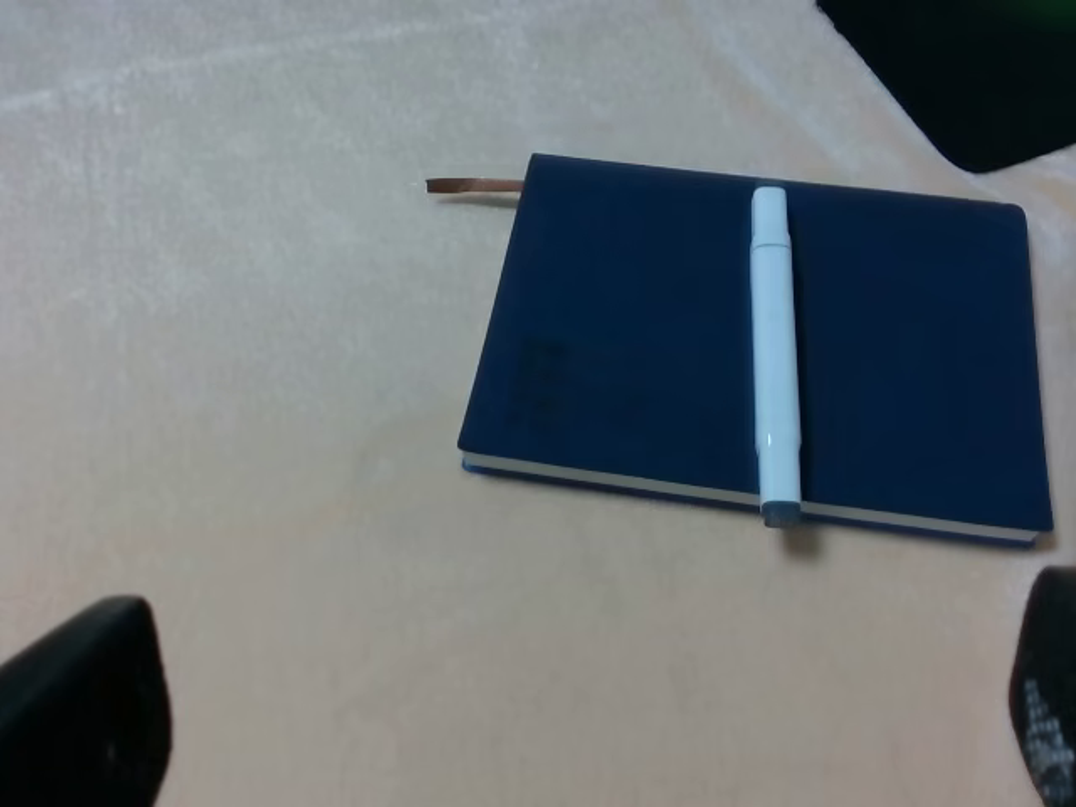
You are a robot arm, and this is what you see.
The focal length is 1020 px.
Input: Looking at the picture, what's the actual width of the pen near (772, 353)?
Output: 0.6 inches.
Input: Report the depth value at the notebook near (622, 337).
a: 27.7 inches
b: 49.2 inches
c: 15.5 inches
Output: c
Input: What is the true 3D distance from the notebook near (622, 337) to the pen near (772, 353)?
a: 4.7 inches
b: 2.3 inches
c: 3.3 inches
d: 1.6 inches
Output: b
